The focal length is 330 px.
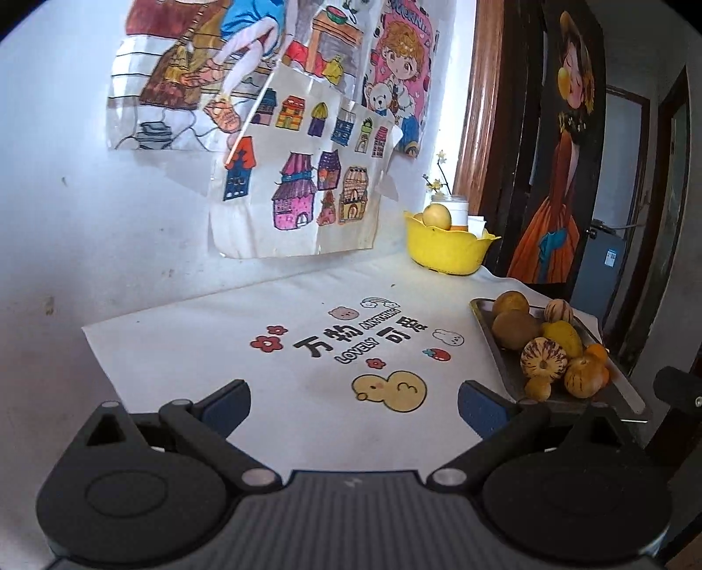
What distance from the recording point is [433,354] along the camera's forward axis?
1.128 ft

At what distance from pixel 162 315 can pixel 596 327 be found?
0.73m

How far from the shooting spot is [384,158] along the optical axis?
1.910 ft

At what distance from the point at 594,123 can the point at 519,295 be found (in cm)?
133.8

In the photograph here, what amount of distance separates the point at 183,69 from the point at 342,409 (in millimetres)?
367

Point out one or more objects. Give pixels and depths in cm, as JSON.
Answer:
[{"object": "white tablecloth", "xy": [228, 332], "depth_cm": 30.9}]

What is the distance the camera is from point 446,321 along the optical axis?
43.4cm

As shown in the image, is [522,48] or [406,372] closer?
[406,372]

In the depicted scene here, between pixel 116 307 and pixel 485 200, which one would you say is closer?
pixel 116 307

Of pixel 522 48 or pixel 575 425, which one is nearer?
pixel 575 425

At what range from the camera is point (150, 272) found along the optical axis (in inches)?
12.15

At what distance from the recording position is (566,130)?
3.011 feet

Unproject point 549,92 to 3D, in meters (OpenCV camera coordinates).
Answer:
(0.688, -0.743, 0.803)

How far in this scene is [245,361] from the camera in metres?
0.27

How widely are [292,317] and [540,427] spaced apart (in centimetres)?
31.7

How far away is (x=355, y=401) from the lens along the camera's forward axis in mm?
251

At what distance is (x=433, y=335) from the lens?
38.8cm

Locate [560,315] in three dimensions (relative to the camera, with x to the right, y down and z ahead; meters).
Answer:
(0.327, 0.018, 0.439)
